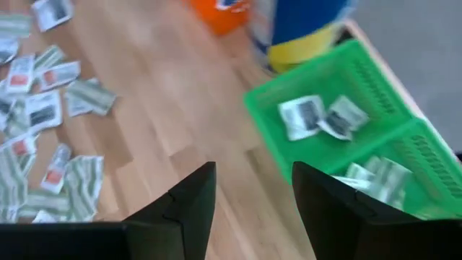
Is the green bin at (346, 137) positioned less than 400 mm from the arm's fingertips?
=> Yes.
